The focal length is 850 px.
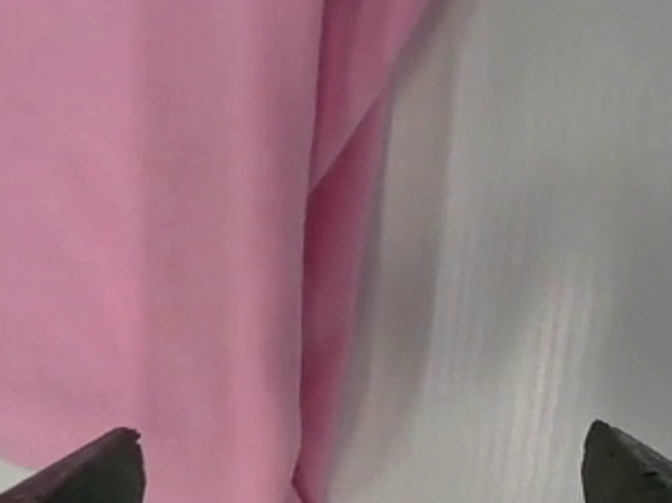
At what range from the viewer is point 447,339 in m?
0.194

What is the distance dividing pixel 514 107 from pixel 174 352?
0.099 meters

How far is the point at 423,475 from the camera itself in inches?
7.93

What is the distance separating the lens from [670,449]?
0.175 metres

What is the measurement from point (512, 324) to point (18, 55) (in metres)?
0.138

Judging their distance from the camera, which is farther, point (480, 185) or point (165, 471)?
point (165, 471)

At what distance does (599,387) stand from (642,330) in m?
0.016

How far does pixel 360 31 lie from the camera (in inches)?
7.16

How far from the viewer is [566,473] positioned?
0.186 meters

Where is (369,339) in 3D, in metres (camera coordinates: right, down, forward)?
(0.008, 0.021, 0.202)

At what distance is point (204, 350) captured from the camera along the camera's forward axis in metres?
0.203

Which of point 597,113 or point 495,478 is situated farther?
point 495,478

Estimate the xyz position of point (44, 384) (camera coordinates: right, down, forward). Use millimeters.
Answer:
(-79, 36, 232)

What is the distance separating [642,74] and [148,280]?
122 millimetres

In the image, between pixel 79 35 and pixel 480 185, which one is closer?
pixel 480 185

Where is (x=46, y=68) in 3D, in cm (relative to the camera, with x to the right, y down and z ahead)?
(-7.1, -4.4, 21.7)

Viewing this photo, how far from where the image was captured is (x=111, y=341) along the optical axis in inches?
8.64

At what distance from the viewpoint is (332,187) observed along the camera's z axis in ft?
0.641

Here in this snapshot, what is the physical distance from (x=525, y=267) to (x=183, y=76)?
8.7cm

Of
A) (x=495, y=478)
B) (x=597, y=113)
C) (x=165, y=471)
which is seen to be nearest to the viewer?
(x=597, y=113)

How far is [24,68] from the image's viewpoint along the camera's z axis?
8.65 inches

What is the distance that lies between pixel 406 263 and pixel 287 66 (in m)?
0.050

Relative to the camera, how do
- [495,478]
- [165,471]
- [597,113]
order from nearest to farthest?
[597,113] < [495,478] < [165,471]
